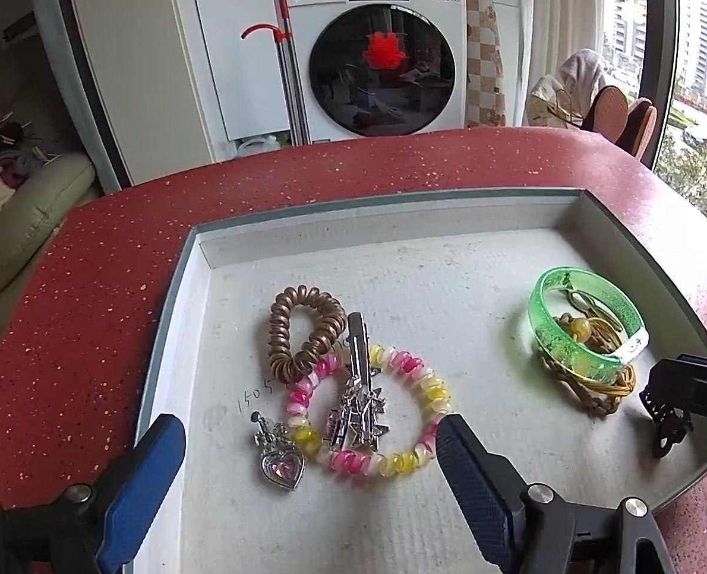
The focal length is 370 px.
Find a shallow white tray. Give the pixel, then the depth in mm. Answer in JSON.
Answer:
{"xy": [426, 213], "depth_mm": 236}

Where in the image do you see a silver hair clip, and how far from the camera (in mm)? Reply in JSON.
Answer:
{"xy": [357, 389], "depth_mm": 153}

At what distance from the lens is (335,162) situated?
35.3cm

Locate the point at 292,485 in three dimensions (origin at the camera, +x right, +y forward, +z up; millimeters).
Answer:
(-23, 128, -79)

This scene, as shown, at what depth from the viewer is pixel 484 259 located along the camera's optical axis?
0.753 ft

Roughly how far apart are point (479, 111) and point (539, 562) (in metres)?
1.485

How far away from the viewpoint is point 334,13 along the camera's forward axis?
0.904 m

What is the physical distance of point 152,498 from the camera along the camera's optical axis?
7.4 centimetres

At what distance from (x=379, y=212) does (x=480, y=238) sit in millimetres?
75

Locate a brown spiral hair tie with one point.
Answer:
(302, 336)

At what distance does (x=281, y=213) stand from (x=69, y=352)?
0.174 m

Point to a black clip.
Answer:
(667,430)

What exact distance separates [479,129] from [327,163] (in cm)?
21.7

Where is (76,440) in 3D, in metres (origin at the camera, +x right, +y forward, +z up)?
(-0.150, 0.145, -0.082)

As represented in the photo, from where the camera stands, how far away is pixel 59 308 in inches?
8.87

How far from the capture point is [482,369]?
0.168m

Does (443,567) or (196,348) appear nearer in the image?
(443,567)

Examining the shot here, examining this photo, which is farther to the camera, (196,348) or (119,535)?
(196,348)

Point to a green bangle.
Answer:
(577, 336)

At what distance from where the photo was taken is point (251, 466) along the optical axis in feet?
0.449

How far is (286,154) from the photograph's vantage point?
37.8 cm

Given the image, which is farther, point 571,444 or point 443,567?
point 571,444

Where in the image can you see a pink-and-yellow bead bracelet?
(400, 457)
